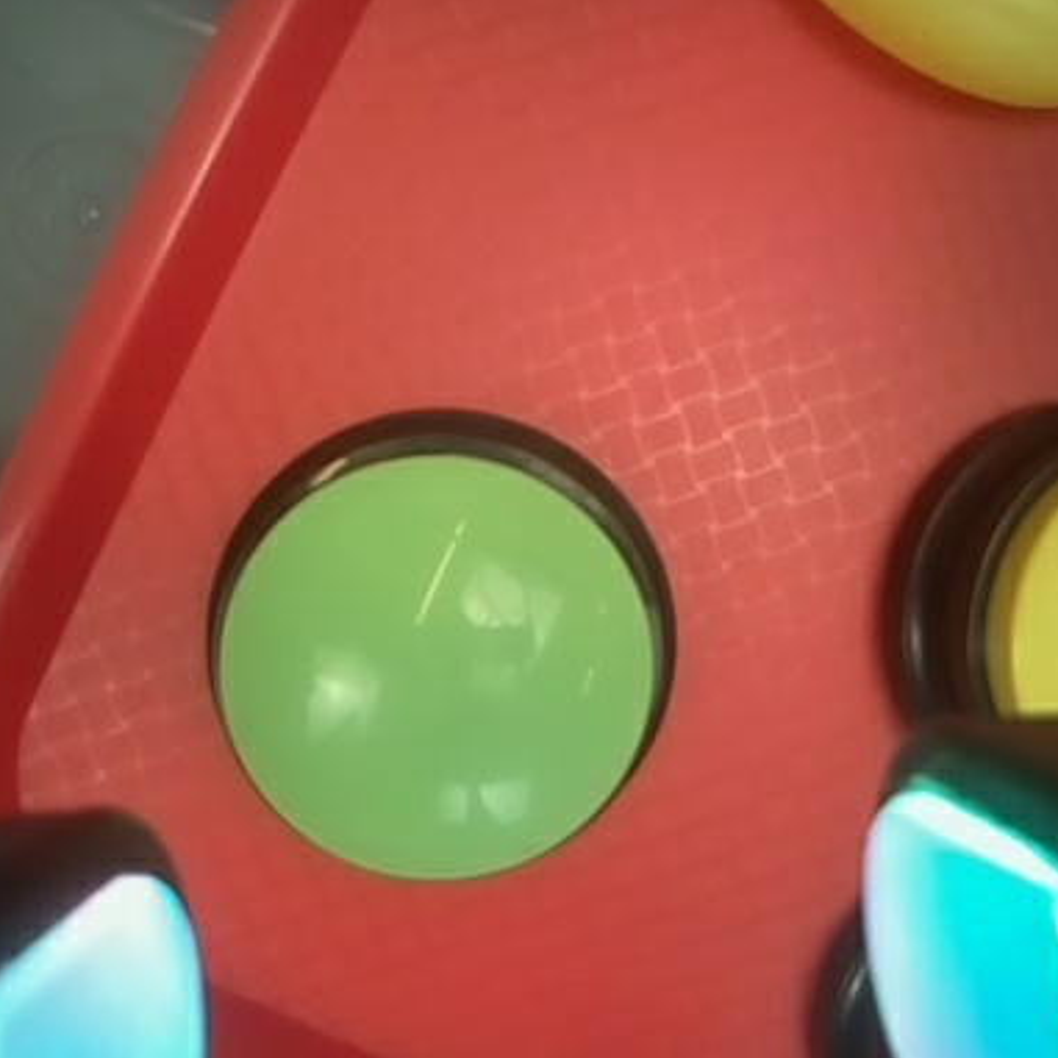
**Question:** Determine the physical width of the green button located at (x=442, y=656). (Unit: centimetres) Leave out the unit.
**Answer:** 6.8

